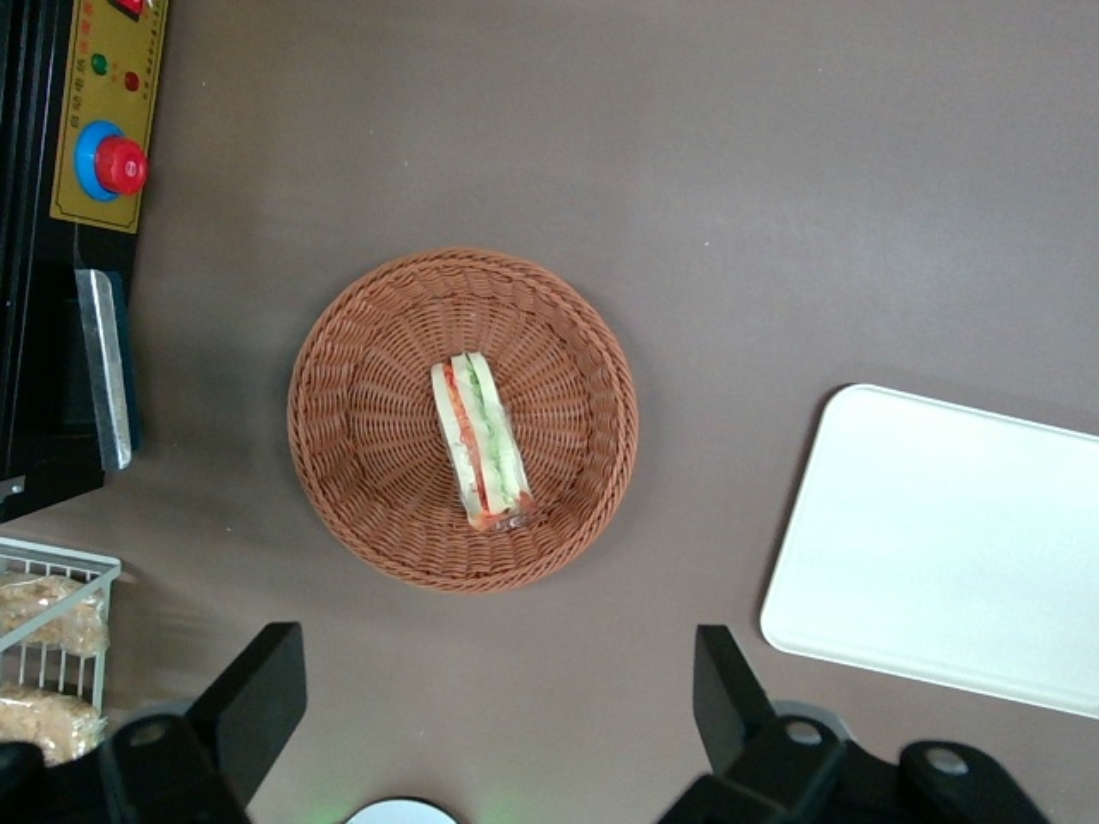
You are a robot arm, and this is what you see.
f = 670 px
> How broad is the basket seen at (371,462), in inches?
11.6 in or so.
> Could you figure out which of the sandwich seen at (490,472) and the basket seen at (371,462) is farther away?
I think the basket.
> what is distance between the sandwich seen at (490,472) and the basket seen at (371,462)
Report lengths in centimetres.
roughly 14.4 cm
